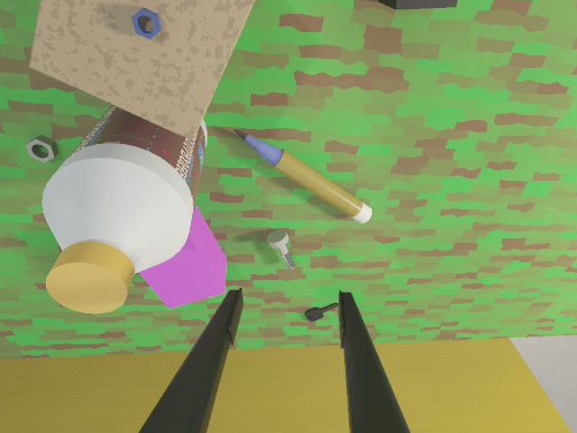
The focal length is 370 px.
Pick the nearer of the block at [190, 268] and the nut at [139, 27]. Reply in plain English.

The nut is nearer the lens.

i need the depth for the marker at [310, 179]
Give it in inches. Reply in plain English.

Estimated at 12.0 inches.

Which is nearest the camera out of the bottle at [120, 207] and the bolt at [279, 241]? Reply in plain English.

The bottle, it seems.

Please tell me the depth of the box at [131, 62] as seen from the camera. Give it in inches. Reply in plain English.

It's about 6.7 inches away.

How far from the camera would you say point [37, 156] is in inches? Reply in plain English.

Somewhere near 11.2 inches.

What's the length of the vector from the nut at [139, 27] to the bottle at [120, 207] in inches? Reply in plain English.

About 3.0 inches.

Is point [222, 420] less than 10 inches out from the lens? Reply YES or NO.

NO

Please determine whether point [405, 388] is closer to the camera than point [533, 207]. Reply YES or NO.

NO

